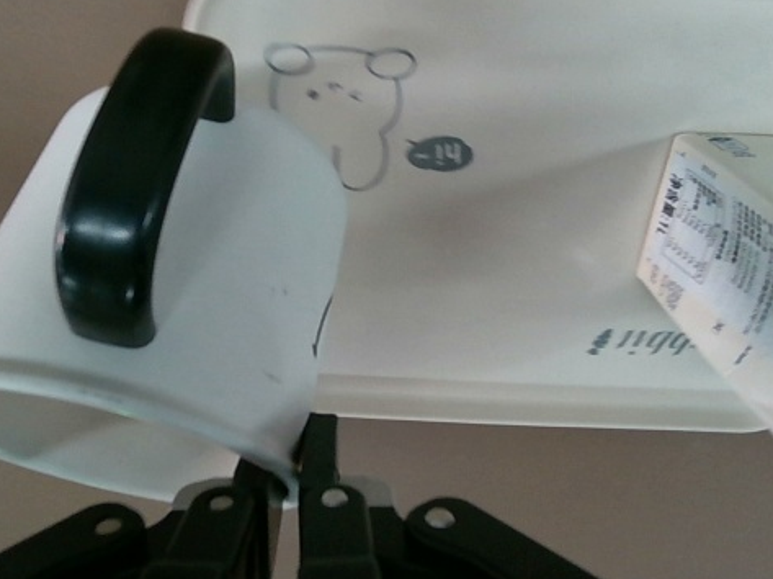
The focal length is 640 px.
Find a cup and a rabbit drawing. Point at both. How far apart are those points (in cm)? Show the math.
Cup: at (151, 287), depth ≈ 10.5 cm
Rabbit drawing: at (337, 105), depth ≈ 26.5 cm
Gap across the image ≈ 6.5 cm
Depth gap = 26.5 − 10.5 = 16.0 cm
Distance = √(gap across the image² + depth gap²) = √(6.5² + 16.0²) = 17.3 cm
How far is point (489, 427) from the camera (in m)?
0.342
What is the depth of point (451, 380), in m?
0.324
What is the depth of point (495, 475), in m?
0.358
